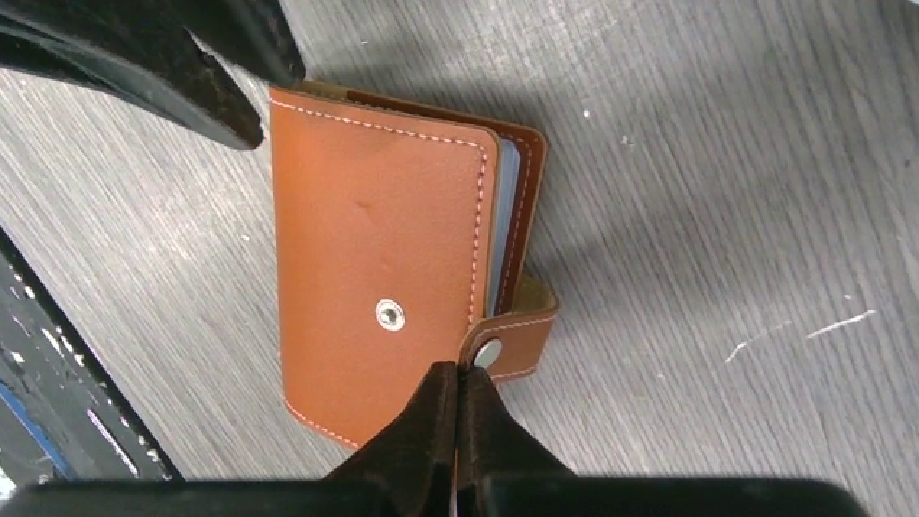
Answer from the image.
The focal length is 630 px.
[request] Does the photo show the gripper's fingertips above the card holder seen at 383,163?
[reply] No.
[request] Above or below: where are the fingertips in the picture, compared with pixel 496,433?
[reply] Above.
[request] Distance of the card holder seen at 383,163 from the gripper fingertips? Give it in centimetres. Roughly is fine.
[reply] 5cm.
